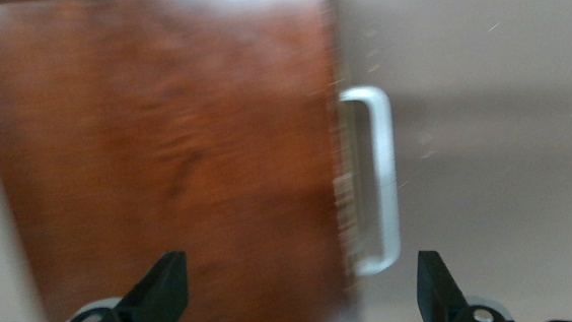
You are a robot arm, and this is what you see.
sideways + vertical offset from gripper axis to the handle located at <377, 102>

Move 6.9 cm to the right and 5.3 cm up.

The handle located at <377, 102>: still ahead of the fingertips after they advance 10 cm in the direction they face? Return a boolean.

true

